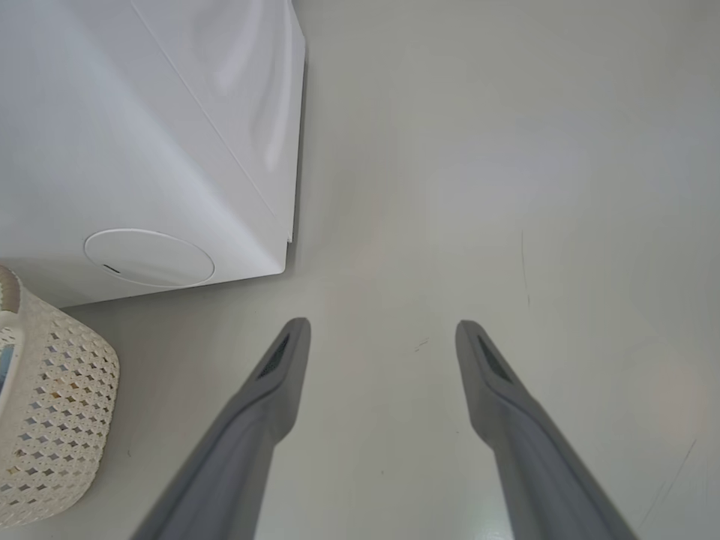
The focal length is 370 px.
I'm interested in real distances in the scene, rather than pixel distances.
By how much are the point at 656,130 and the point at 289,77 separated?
41.6cm

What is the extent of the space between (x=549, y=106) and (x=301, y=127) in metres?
0.31

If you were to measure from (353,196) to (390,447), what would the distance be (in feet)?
0.85

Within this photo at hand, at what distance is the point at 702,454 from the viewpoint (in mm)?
234

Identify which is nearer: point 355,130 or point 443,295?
point 443,295

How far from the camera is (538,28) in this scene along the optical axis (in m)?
0.47

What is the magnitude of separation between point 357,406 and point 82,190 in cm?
26.1

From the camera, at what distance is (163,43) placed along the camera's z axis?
223 mm

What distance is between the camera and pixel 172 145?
22.7cm

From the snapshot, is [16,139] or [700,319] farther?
[700,319]

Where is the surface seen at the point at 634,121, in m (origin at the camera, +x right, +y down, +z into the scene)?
(0.287, -0.155, 0.370)

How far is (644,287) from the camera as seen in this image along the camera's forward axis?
0.29 metres

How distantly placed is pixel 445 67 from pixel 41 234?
47.8 cm

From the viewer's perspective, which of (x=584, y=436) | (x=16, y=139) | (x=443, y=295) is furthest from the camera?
(x=443, y=295)

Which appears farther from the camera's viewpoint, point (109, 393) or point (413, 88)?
point (413, 88)

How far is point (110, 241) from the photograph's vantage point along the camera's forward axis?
31.1cm

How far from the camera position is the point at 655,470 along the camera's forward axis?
0.24m

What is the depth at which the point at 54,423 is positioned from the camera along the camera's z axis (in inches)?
11.73

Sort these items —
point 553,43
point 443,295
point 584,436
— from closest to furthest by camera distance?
point 584,436
point 443,295
point 553,43

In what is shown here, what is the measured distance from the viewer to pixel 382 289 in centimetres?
35.6

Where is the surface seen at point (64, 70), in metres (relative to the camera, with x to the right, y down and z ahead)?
(-0.146, -0.099, 0.179)

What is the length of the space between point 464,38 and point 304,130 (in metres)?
0.26

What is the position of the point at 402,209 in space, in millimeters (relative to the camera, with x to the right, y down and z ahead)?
(46, -64, 394)
